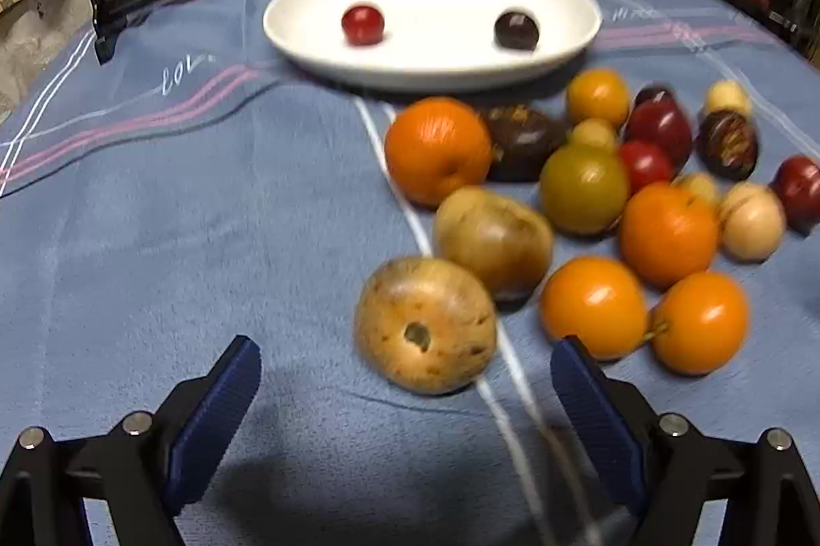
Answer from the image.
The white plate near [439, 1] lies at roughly 33.1 centimeters from the camera.
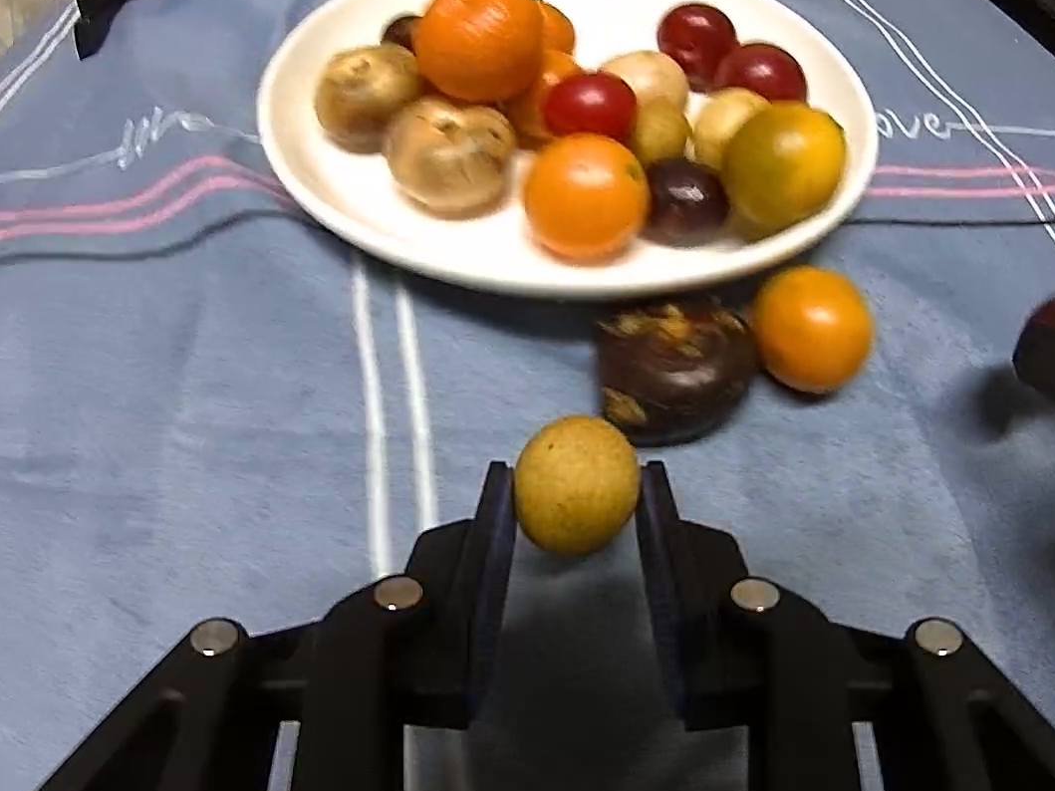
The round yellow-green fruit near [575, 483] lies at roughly 10.8 centimeters from the camera.
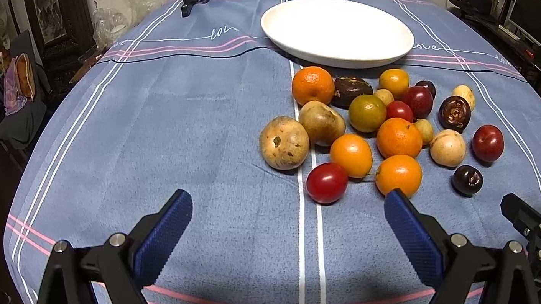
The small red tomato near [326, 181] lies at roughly 16.7 centimeters from the camera.
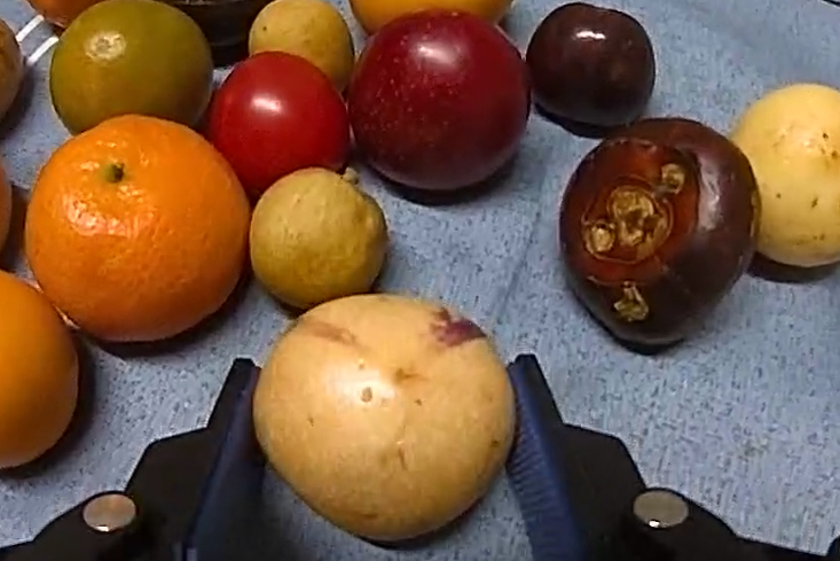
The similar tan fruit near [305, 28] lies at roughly 16.2 centimeters from the camera.
